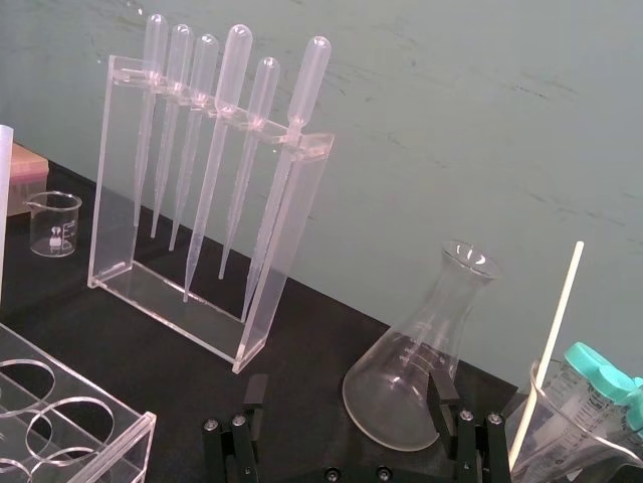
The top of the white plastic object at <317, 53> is 23 cm above the table.
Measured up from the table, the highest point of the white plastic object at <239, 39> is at 23 cm.
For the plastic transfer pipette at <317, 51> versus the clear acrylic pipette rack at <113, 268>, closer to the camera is the plastic transfer pipette.
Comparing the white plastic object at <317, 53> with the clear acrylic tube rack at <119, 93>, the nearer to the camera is the white plastic object.
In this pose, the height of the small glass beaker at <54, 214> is 5 cm.
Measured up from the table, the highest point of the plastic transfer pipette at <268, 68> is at 21 cm.
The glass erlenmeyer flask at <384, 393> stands 14 cm high.
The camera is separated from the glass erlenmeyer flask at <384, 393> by 28 cm.
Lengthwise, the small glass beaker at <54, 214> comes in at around 6 cm.
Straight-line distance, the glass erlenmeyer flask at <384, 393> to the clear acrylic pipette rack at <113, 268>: 25 cm.
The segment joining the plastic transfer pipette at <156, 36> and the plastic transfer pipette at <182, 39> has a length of 2 cm.
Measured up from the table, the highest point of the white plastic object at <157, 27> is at 22 cm.
